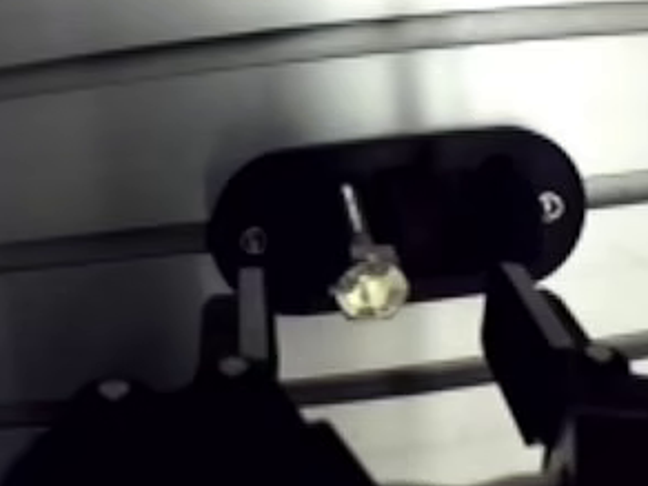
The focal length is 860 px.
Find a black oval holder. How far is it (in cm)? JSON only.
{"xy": [458, 187], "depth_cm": 22.4}
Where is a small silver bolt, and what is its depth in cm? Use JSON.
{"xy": [551, 203], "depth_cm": 22.2}
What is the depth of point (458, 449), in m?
0.249
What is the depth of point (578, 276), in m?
0.236
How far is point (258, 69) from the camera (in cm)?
22.8
